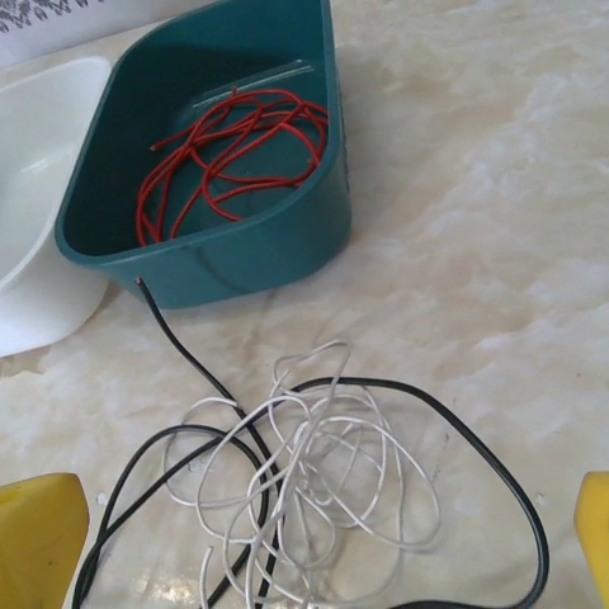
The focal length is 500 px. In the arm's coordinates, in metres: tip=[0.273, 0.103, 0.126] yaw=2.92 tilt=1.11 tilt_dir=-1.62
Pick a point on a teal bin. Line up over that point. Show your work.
Teal bin: pixel (245, 45)
Going straight down, the gripper lands at: (431, 581)
Offset right in the picture ~ -0.092 m
Offset up in the picture ~ 0.368 m
Picture right, in the arm's axes = (cos(yaw), sin(yaw)) = (cos(2.92), sin(2.92)) = (-0.976, 0.220)
Picture up, in the arm's axes = (-sin(yaw), cos(yaw)) = (-0.220, -0.976)
Move = offset right * picture right + offset up * picture up = -0.092 * (-0.976, 0.220) + 0.368 * (-0.220, -0.976) = (0.009, -0.379) m
Target = tip + move = (0.273, 0.103) + (0.009, -0.379) = (0.282, -0.276) m
Distance to move = sqrt(0.009**2 + (-0.379)**2) = 0.379 m
Lined up to begin with (within 0.02 m)? 0.379 >= 0.02, so no
